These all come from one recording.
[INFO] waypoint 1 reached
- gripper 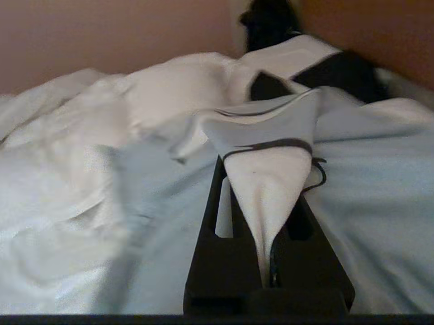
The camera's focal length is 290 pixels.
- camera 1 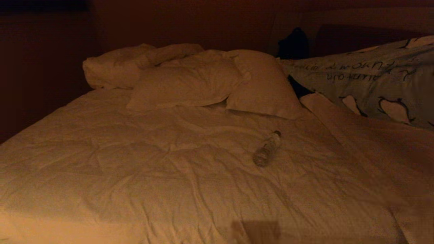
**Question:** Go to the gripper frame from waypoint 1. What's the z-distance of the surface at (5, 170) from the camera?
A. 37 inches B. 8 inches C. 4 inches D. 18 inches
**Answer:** A

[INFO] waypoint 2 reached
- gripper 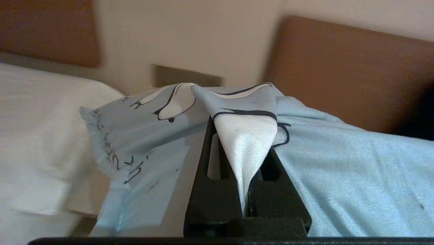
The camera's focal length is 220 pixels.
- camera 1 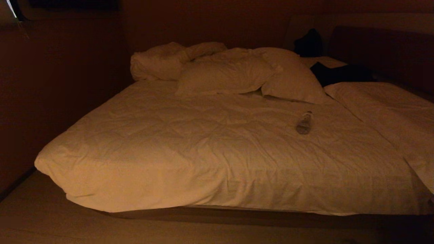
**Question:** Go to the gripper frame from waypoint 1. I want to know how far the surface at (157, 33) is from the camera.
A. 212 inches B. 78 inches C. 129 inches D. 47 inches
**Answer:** B

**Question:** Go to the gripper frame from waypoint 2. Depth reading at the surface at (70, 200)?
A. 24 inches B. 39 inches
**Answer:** A

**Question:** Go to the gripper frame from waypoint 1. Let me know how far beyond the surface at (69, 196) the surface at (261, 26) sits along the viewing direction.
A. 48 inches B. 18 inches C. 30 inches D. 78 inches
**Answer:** C

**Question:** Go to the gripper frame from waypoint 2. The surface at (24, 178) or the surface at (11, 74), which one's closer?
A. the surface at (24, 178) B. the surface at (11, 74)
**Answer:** A

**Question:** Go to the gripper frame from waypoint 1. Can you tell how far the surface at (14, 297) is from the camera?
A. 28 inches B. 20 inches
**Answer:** A

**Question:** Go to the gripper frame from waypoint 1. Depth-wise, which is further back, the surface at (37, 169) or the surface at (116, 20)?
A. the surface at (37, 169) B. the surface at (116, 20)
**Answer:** B

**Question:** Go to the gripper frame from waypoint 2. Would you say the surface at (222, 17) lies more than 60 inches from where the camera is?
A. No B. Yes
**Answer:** A

